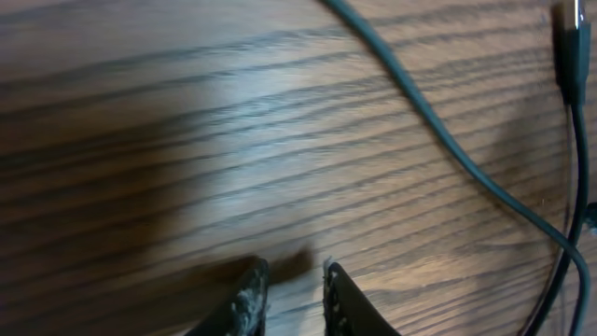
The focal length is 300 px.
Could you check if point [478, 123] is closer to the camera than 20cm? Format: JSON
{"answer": true}
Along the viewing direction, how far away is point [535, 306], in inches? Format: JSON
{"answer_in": 6.3}
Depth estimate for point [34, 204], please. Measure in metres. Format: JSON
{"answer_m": 0.071}
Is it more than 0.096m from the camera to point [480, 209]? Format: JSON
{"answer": true}
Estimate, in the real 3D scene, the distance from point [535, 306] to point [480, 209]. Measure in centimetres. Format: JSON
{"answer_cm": 7.6}
